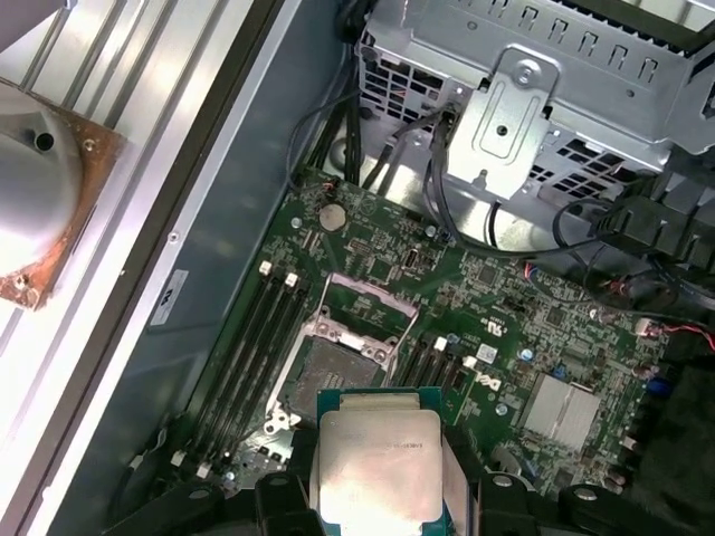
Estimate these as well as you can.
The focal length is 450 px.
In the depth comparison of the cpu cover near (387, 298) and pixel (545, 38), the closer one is pixel (545, 38).
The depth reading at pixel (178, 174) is 7.2 inches.
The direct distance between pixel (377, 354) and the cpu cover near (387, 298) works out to 1.6 inches.
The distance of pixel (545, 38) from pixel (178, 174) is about 8.7 inches.
